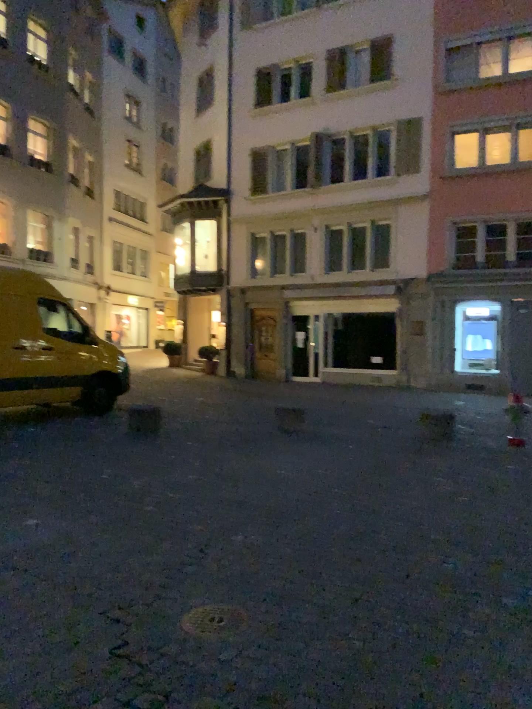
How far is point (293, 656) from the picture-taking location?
8.08 ft

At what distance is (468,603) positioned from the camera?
296cm

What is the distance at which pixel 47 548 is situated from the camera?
3.69 metres

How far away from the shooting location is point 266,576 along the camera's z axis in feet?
10.8

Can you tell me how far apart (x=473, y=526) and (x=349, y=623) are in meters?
1.91

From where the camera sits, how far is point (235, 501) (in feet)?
15.9

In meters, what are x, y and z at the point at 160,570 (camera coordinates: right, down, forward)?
(-0.59, 1.27, 3.34)

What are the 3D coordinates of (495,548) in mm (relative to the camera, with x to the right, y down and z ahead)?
(1500, 1309, 3812)

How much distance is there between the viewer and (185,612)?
2.84 meters

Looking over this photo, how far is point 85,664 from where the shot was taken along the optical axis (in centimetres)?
239

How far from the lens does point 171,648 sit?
8.24ft

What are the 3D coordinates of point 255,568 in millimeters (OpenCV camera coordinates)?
(-58, 1281, 3402)

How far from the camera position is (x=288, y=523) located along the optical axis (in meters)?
4.27

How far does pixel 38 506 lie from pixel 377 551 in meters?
2.57
